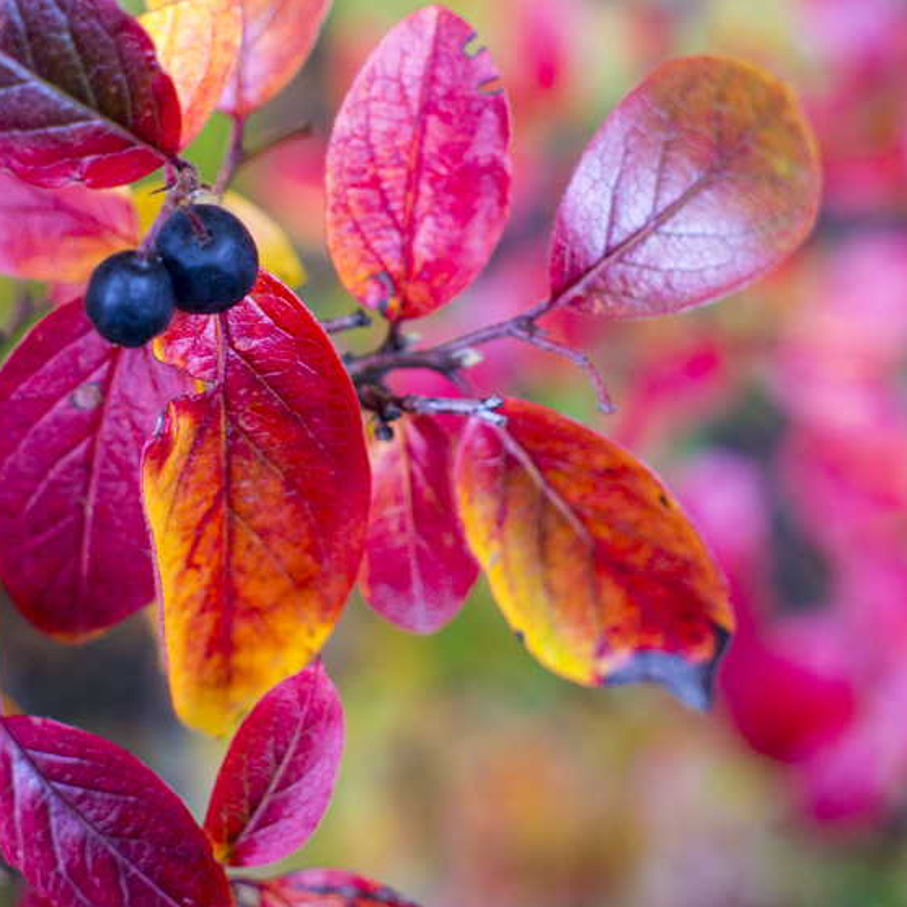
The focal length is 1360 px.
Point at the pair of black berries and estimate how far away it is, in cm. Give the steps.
Position in the image: (173, 276)
Opposite edges: (92, 320), (250, 234)
Size in the image = sqrt((250 - 92)^2 + (320 - 234)^2) = 180 px
Actual size ≈ 1.5 cm
Distance from the camera = focal length * actual size / size in the image = 1360 * 1.5 / 180 = 11.3 cm
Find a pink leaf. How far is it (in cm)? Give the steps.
Position in the image: (70, 473)
Opposite edges: (67, 640), (75, 300)
Size in the image = sqrt((75 - 67)^2 + (640 - 300)^2) = 340 px
Actual size ≈ 3.2 cm
Distance from the camera = focal length * actual size / size in the image = 1360 * 3.2 / 340 = 12.8 cm
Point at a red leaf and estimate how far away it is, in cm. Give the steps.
Position in the image: (255, 501)
Opposite edges: (225, 730), (271, 276)
Size in the image = sqrt((271 - 225)^2 + (730 - 276)^2) = 456 px
Actual size ≈ 4.0 cm
Distance from the camera = focal length * actual size / size in the image = 1360 * 4.0 / 456 = 11.9 cm
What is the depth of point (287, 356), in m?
0.115
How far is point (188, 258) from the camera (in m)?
0.109
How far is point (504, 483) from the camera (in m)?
0.130
